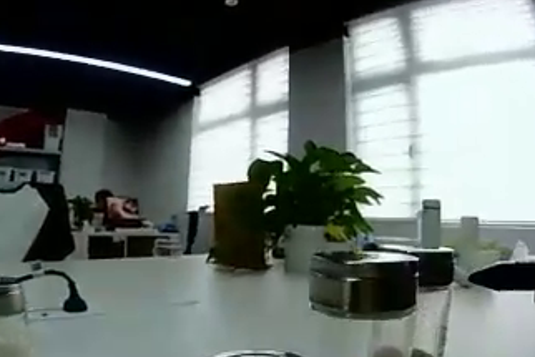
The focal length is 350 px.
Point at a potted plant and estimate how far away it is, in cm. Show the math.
Location: (316, 190)
Opposite edges: (264, 219), (366, 185)
Size in the image = √((366 − 264)² + (219 − 185)²) = 108 px
Real size ≈ 30.2 cm
Distance = focal length × real size / size in the image = 350 × 30.2 / 108 = 97.9 cm
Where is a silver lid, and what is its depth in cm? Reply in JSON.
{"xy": [371, 284], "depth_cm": 14.6}
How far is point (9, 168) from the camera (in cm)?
375.1
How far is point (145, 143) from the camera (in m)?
5.128
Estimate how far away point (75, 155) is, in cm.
444.2
